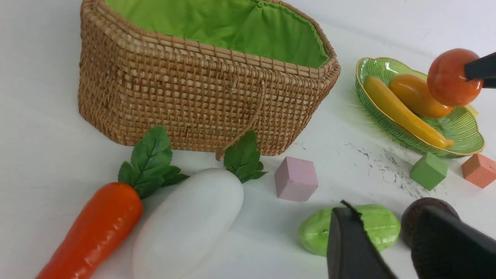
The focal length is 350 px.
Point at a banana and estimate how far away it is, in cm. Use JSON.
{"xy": [384, 99], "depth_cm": 55.4}
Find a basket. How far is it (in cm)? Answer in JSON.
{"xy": [183, 84], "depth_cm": 31.7}
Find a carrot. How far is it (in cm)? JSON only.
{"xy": [107, 219], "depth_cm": 26.2}
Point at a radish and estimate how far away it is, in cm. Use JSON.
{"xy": [188, 223], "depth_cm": 27.4}
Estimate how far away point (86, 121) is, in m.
0.36
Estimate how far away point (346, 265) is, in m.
0.08
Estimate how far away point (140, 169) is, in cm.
30.6
